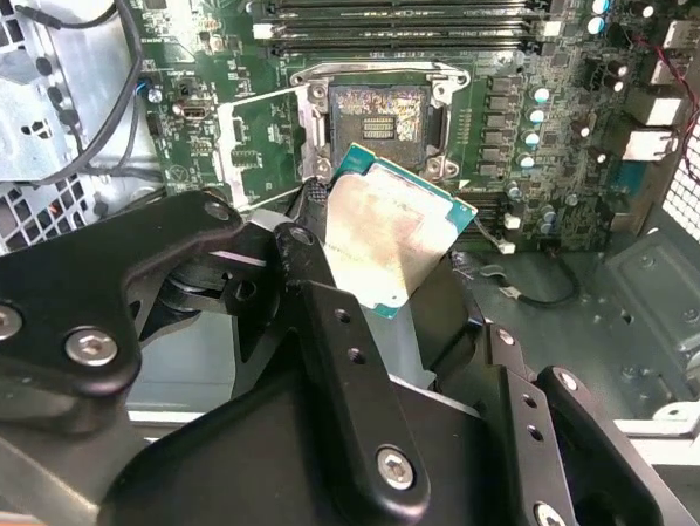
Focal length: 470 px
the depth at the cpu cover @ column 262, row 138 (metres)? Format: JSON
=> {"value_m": 0.29}
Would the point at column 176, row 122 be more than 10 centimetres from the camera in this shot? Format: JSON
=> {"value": true}
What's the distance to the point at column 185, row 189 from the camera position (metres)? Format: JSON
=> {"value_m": 0.31}
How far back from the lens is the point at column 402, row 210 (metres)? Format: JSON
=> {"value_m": 0.14}
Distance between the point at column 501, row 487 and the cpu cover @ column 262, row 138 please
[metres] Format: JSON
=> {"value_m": 0.26}
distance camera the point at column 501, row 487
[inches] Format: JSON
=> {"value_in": 3}
